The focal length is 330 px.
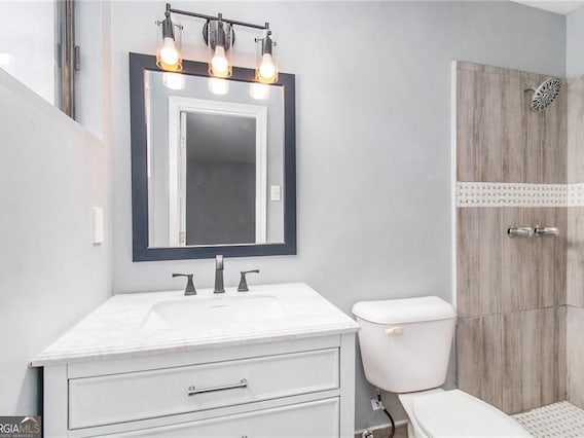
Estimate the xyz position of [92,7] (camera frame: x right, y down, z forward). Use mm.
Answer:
(-746, -790, 1269)

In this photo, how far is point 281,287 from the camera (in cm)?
151

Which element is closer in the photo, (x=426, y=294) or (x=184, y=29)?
(x=184, y=29)

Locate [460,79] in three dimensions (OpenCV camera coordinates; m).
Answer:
(0.92, -0.76, 1.78)

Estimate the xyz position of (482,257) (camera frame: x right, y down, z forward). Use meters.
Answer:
(1.08, 0.22, 1.83)

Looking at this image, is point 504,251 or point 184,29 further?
point 504,251

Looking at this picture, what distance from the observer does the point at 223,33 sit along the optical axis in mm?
1429

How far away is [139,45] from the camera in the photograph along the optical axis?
4.66 ft

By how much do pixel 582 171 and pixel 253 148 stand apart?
196 cm

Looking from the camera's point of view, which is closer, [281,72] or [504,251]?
[281,72]

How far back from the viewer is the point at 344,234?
1.65m

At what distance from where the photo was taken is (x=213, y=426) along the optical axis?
0.95m

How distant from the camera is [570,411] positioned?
1918mm

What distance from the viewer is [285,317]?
3.64 feet

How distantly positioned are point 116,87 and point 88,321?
3.05 ft

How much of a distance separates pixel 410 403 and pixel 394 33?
179 cm

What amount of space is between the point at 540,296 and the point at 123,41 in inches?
101

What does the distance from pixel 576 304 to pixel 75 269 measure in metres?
2.61

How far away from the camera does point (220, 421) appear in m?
0.95

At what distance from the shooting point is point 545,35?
6.54 ft

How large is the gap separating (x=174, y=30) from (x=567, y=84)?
7.58 ft
